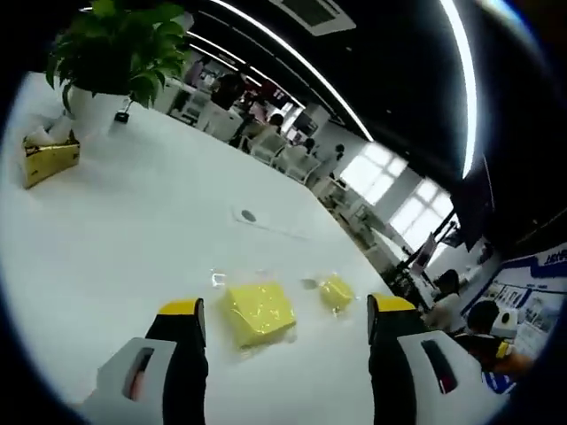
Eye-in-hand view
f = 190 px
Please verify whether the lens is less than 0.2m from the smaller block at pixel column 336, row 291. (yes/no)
no
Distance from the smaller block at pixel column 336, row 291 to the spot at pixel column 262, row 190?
0.438m
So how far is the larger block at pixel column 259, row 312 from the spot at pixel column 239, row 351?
0.060m
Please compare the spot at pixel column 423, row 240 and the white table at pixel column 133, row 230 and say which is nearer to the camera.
the white table at pixel column 133, row 230
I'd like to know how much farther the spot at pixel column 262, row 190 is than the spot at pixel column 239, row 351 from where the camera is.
0.499m
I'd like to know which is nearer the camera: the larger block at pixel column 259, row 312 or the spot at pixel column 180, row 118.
the larger block at pixel column 259, row 312
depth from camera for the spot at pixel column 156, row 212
0.261m
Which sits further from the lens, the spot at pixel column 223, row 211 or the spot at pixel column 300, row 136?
the spot at pixel column 300, row 136
